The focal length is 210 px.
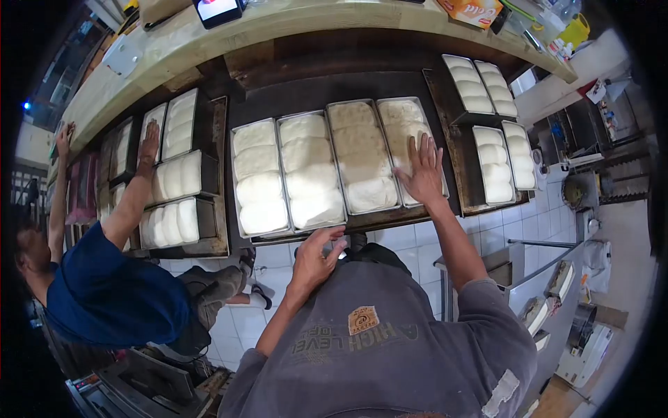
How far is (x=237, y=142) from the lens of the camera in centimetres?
55.8

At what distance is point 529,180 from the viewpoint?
21.26 inches

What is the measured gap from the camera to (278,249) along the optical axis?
152.5cm

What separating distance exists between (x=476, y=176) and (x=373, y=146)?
433 millimetres

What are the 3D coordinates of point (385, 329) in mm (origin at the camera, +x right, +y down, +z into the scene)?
(67, 171, 262)

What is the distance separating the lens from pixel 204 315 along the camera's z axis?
2.024ft

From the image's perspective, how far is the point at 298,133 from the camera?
558 millimetres

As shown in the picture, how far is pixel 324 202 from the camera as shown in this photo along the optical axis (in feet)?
1.78

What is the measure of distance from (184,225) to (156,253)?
0.839 ft

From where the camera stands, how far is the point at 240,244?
1.38m

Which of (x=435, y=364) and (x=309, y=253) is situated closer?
(x=435, y=364)

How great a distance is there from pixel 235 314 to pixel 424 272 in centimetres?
157.3

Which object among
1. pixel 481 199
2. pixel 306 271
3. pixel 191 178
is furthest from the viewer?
pixel 481 199

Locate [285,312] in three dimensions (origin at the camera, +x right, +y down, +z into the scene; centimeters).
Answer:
(-10.9, 21.6, 39.8)

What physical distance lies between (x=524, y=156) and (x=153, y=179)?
1329 millimetres

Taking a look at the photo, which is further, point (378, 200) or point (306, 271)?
point (378, 200)

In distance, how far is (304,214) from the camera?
1.781 ft

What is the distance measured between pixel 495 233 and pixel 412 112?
1589 millimetres

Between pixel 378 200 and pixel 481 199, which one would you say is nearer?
pixel 378 200

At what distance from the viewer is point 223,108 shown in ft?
2.23

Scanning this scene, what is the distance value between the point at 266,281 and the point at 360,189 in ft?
4.02

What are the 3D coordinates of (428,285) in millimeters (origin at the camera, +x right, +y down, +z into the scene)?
(726, 622, 1526)

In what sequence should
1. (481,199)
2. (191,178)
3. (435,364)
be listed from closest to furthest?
(435,364), (191,178), (481,199)
